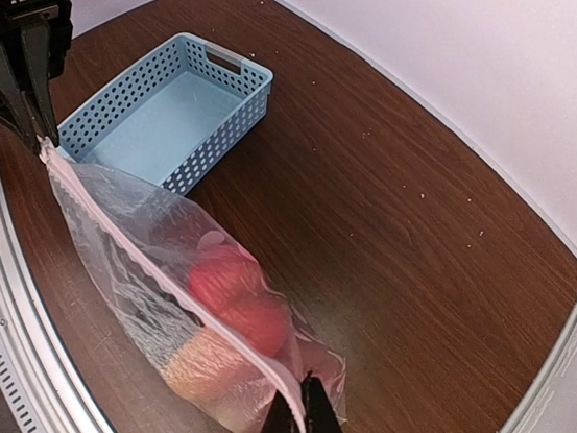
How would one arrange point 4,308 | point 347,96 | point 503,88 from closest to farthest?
point 4,308 < point 503,88 < point 347,96

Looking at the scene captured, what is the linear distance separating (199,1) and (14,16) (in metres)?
0.69

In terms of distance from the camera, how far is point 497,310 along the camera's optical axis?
1.445 feet

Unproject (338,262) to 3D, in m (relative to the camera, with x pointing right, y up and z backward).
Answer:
(0.066, -0.061, -0.462)

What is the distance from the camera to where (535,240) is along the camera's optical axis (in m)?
0.49

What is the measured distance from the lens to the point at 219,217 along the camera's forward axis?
0.48 meters

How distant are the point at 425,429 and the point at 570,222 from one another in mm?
440

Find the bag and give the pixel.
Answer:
(177,321)

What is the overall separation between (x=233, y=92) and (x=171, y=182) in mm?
229

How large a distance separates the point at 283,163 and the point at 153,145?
0.21 metres

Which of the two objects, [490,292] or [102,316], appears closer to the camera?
[102,316]

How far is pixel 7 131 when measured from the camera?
1.720 feet

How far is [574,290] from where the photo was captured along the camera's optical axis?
0.46m

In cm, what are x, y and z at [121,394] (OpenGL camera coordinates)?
(-20.5, -21.9, -36.4)

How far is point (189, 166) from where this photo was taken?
0.44 metres

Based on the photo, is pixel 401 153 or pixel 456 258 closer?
pixel 456 258

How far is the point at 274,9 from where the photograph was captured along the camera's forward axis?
71.6cm

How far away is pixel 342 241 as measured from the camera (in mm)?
475
